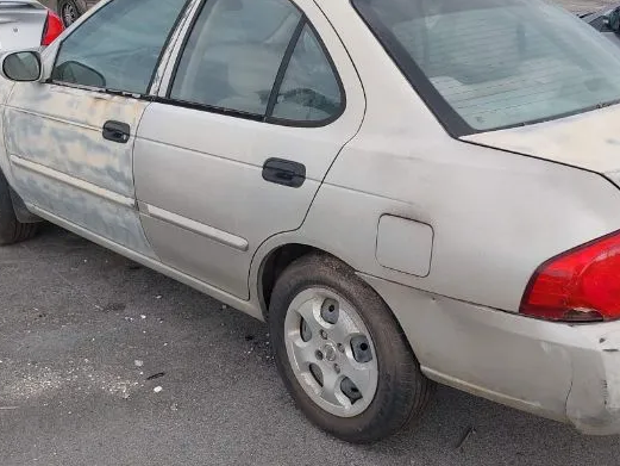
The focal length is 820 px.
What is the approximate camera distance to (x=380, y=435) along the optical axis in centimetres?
283

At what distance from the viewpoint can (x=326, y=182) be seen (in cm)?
269

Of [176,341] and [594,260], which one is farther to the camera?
[176,341]

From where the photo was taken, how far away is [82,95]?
3852mm

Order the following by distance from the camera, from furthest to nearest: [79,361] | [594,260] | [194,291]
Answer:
[194,291] → [79,361] → [594,260]

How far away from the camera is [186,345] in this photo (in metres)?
3.79

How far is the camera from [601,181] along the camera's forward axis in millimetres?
2215

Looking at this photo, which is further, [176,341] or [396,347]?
[176,341]

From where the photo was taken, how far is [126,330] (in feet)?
13.0

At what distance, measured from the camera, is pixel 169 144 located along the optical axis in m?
3.30

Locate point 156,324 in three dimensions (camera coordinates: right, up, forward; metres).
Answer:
(-0.74, -0.44, 4.01)

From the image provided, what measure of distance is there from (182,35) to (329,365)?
4.94 ft

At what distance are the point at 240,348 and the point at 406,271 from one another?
1474 mm

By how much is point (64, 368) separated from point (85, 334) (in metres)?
0.34

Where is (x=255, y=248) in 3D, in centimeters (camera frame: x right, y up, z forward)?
(-20, -6, 301)

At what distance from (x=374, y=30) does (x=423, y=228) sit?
0.80 meters

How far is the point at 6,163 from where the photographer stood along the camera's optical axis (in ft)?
14.6

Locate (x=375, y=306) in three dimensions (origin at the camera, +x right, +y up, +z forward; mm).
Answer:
(212, -239, 2633)

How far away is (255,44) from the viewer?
317cm

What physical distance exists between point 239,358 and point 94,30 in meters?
1.72

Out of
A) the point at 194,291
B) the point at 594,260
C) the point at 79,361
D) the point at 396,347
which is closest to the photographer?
the point at 594,260

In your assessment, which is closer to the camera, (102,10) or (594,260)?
(594,260)

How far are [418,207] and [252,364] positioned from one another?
4.81 ft
